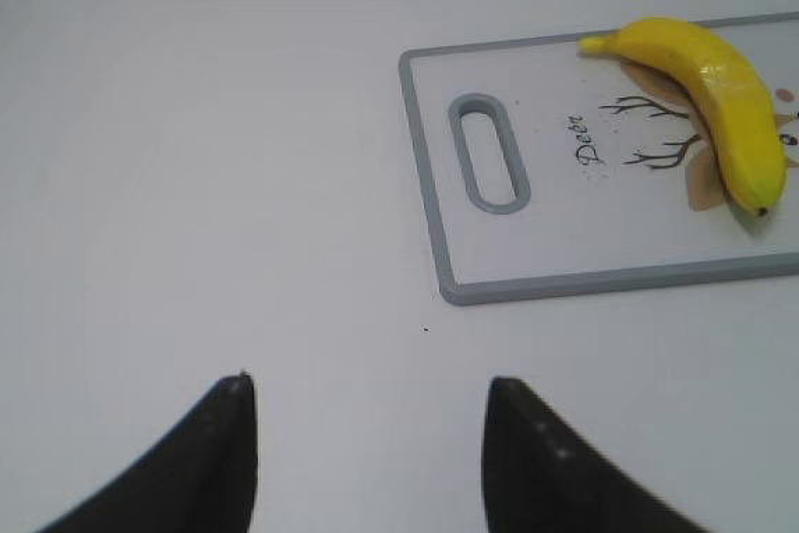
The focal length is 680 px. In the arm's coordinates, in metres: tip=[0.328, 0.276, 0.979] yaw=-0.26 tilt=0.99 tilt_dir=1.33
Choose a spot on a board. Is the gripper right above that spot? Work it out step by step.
Board: pixel (444, 212)
Where the gripper would land: below the image
Gap right in the image ≈ 0.044 m
Gap up in the image ≈ 0.228 m
Image right, in the arm's axes = (cos(yaw), sin(yaw)) = (cos(-0.26), sin(-0.26)) = (0.966, -0.257)
Image up, in the arm's axes = (-sin(yaw), cos(yaw)) = (0.257, 0.966)
Move = gap right × image right + gap up × image up = 0.044 × (0.966, -0.257) + 0.228 × (0.257, 0.966) = (0.101, 0.209) m
New position = tip + move = (0.328, 0.276) + (0.101, 0.209) = (0.429, 0.485) m
Distance to move = √(0.101² + 0.209²) = 0.232 m
Lined up (within 0.02 m)? 0.232 ≥ 0.02, so no
